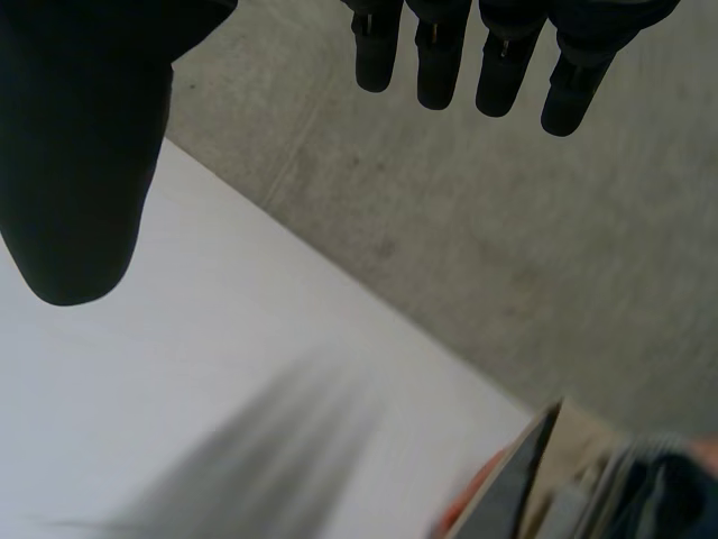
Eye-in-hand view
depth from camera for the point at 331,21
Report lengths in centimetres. 62.0 centimetres
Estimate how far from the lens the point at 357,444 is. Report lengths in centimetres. 35.5 centimetres
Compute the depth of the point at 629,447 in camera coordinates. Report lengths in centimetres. 24.2 centimetres
